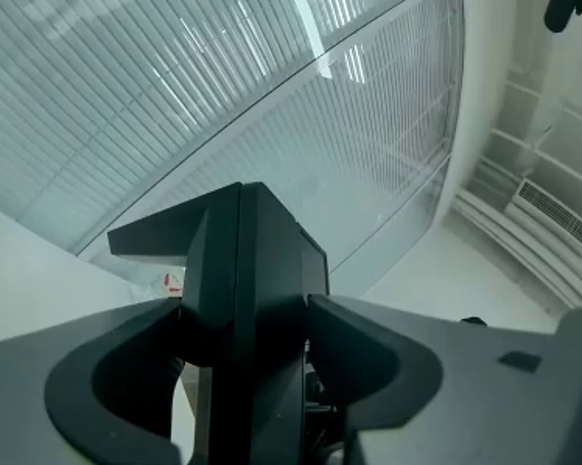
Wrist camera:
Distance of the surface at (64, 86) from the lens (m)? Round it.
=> 0.24 metres
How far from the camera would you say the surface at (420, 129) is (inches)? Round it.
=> 42 inches
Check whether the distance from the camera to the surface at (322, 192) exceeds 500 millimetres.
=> yes
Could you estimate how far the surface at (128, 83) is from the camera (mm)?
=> 307 millimetres
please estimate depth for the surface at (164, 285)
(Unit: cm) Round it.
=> 54 centimetres
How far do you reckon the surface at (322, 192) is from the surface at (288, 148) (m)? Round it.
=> 0.27 metres
